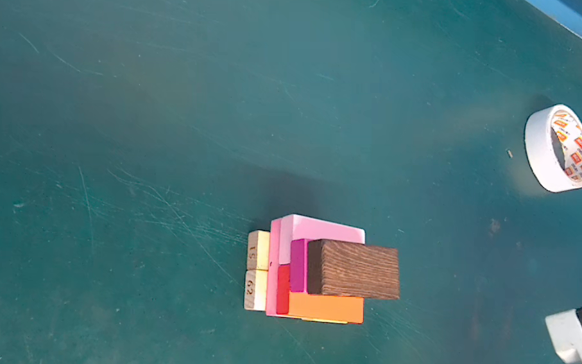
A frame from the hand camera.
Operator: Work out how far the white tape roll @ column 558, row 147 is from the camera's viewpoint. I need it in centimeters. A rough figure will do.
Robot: Approximately 55 centimeters.
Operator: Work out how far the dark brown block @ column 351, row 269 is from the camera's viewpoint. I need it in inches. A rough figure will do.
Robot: Approximately 10 inches.
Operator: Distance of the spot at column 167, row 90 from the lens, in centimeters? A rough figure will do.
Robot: Approximately 29 centimeters.
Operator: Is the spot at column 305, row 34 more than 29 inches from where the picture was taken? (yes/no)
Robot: No.
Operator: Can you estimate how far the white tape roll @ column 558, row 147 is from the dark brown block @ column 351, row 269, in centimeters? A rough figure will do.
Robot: Approximately 42 centimeters.
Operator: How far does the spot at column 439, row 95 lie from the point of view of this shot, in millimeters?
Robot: Approximately 454 millimeters.
